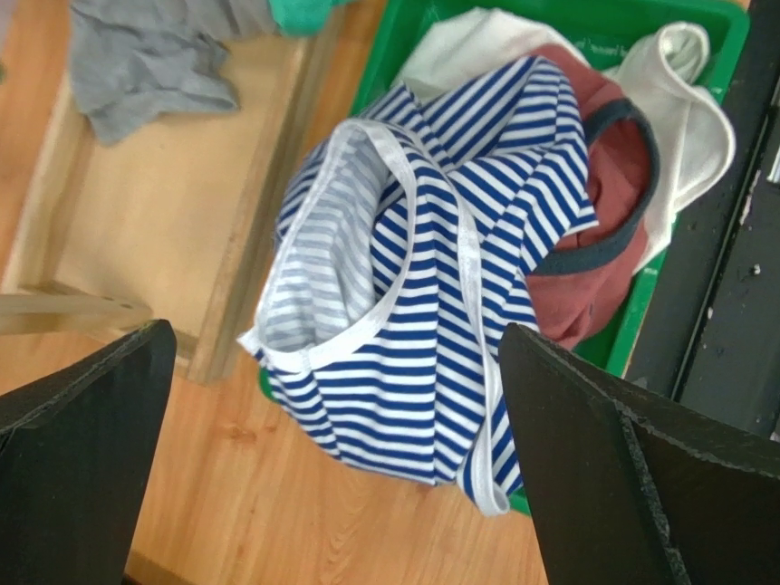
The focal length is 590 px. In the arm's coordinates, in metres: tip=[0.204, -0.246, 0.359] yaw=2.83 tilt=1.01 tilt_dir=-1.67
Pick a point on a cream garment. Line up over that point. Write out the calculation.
Cream garment: pixel (691, 110)
Where the gripper would land: (449, 332)
Offset right in the image: about 0.145 m
Offset up in the image: about 0.144 m
Image right, in the arm's axes = (cos(yaw), sin(yaw)) = (cos(2.83), sin(2.83)) = (-0.952, 0.307)
Image up, in the arm's axes = (-sin(yaw), cos(yaw)) = (-0.307, -0.952)
Move = offset right * image right + offset up * image up = 0.145 * (-0.952, 0.307) + 0.144 * (-0.307, -0.952) = (-0.182, -0.093) m
Goal = tip + move = (0.204, -0.246) + (-0.182, -0.093) = (0.022, -0.339) m
Distance to move = sqrt((-0.182)^2 + (-0.093)^2) = 0.204 m
Lined up already (within 0.02 m)? 0.204 >= 0.02, so no
